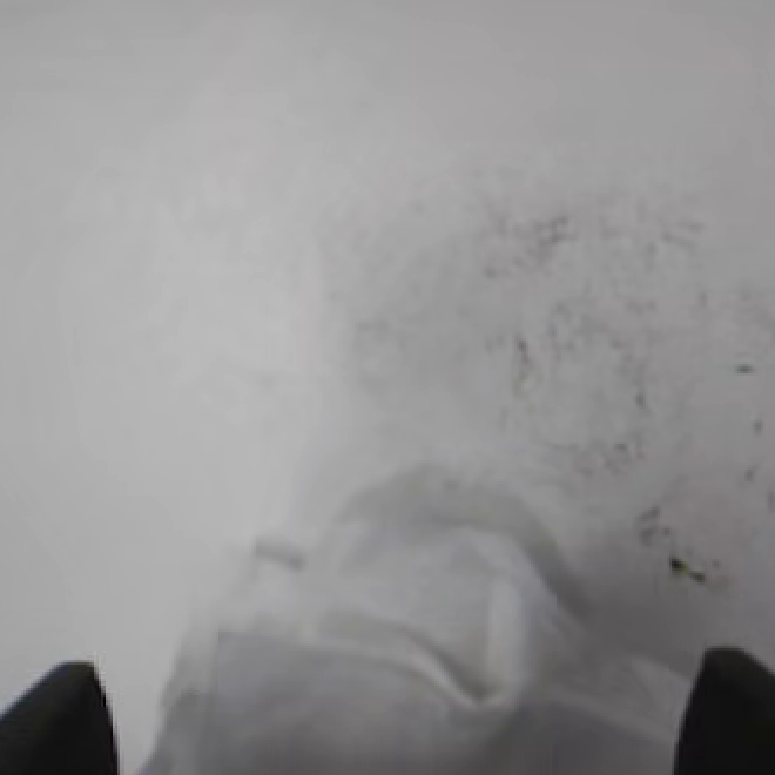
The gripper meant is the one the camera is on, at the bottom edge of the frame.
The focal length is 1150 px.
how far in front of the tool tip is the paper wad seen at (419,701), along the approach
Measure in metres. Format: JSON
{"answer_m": 0.01}
